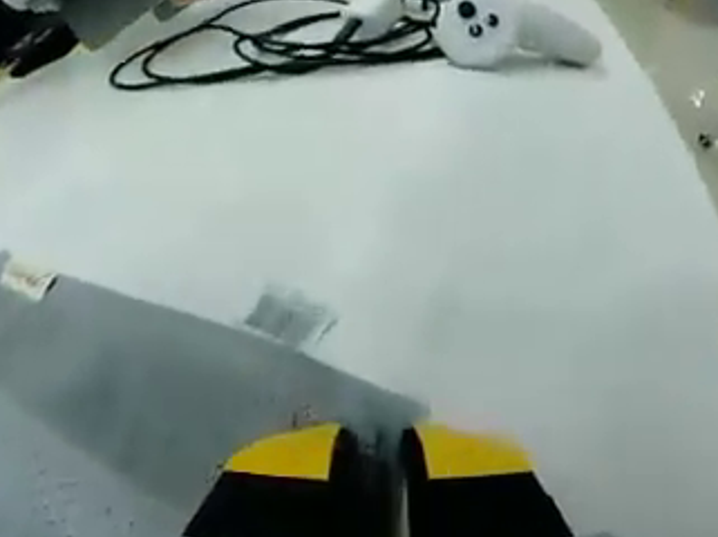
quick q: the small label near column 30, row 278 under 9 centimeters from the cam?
no
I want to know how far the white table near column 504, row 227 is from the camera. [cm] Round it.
The distance between the lens and the white table near column 504, row 227 is 20 centimeters.
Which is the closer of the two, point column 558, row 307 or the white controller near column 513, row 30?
Of the white controller near column 513, row 30 and point column 558, row 307, the one nearer the lens is point column 558, row 307.
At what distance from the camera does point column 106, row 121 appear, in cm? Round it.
From the lens, point column 106, row 121 is about 30 centimeters away.
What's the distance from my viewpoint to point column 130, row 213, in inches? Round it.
Along the camera's viewing axis, point column 130, row 213 is 9 inches out.
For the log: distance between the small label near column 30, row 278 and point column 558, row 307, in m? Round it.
The distance of the small label near column 30, row 278 from point column 558, row 307 is about 0.23 meters.
